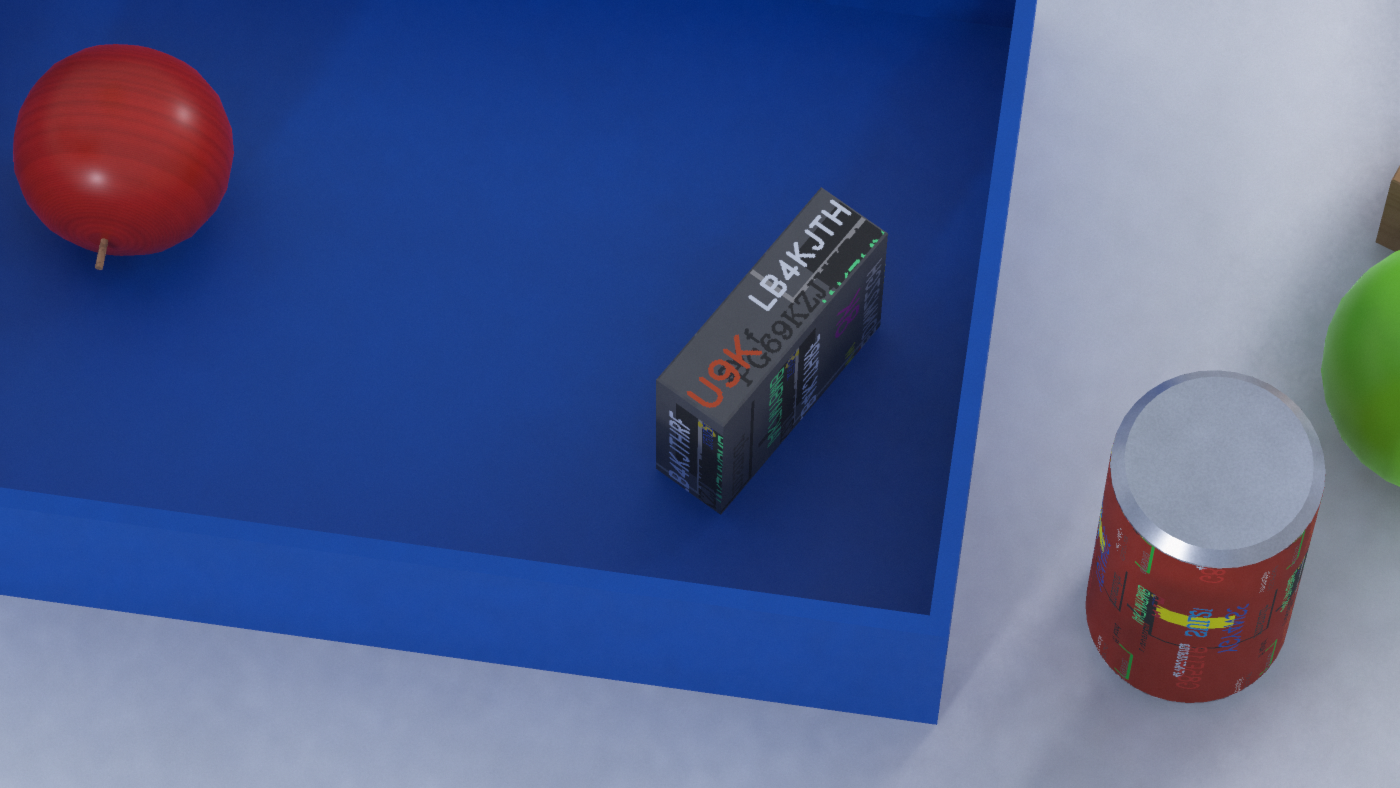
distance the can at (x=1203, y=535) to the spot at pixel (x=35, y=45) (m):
0.46
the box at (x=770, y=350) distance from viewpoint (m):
1.89
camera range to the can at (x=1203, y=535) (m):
1.82
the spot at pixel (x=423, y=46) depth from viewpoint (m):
2.02
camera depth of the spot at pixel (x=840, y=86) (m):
2.01
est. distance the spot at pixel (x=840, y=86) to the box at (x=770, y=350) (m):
0.15
